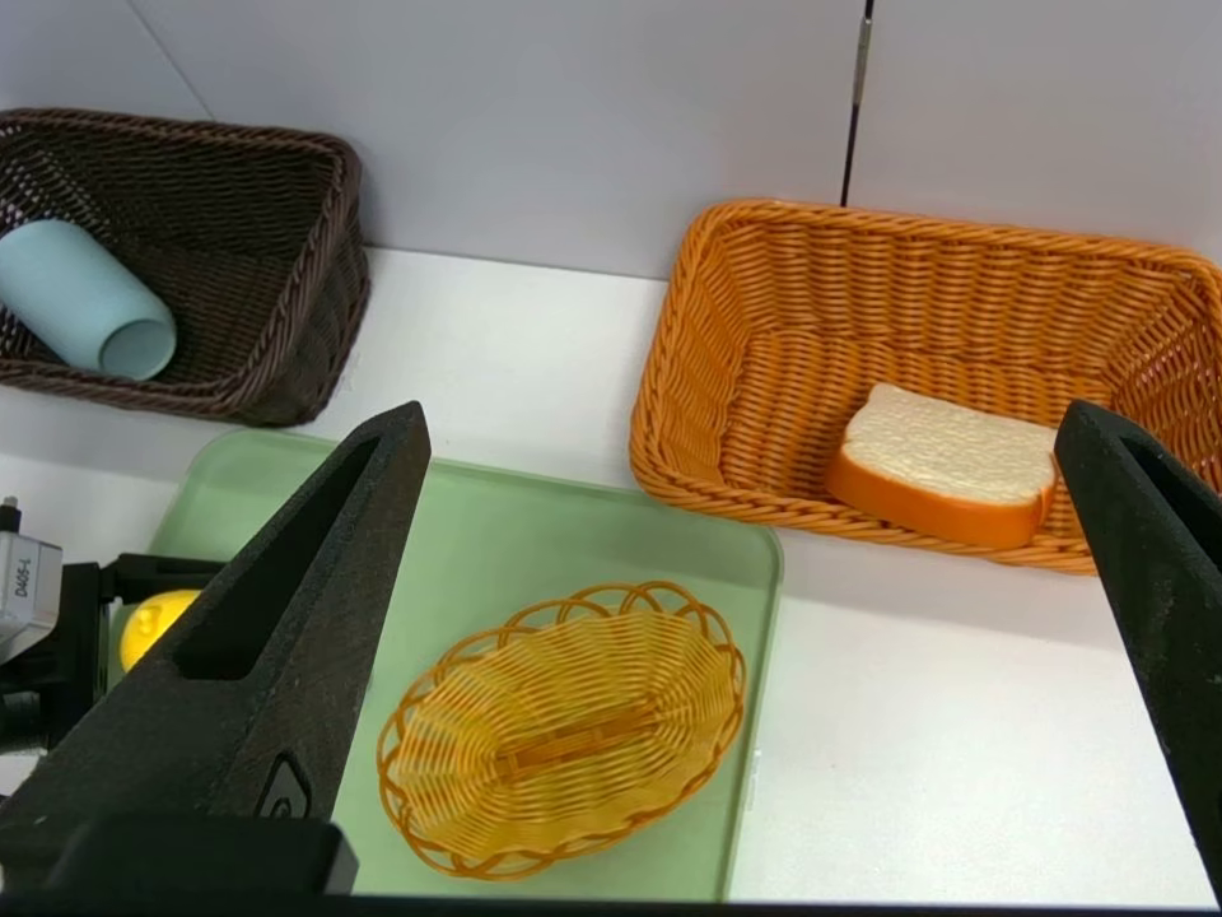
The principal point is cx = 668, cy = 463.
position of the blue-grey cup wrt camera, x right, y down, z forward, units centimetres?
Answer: (-38.7, -11.9, 51.6)
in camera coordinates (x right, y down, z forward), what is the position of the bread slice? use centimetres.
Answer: (13.0, 0.1, 39.3)
